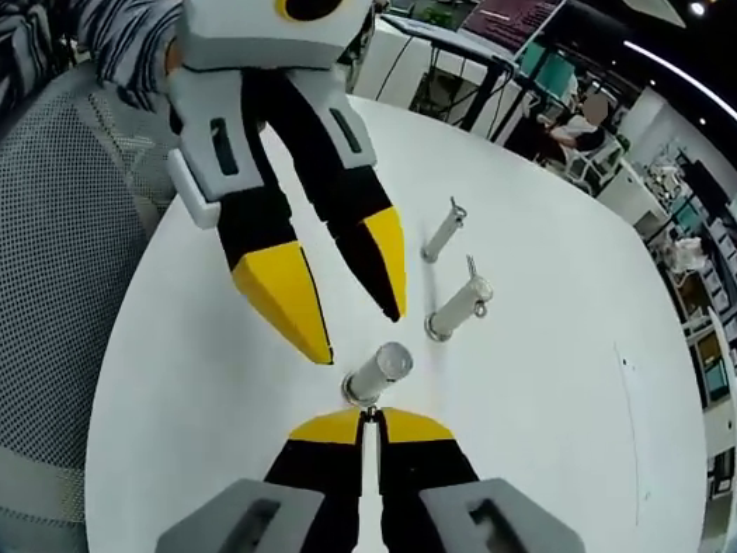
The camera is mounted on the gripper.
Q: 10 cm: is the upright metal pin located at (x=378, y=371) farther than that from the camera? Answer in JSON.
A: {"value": true}
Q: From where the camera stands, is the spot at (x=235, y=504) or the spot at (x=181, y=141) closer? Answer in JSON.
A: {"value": "spot at (x=235, y=504)"}
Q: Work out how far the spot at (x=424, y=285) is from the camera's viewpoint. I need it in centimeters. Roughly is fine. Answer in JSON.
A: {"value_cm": 26}
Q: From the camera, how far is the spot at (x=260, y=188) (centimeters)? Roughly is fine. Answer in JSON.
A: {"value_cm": 10}
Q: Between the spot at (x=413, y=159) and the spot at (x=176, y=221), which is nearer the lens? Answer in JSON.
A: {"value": "spot at (x=176, y=221)"}
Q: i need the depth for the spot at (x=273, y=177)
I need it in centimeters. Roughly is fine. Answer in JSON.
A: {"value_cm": 10}
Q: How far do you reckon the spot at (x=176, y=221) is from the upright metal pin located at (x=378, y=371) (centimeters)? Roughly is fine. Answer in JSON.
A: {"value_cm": 22}
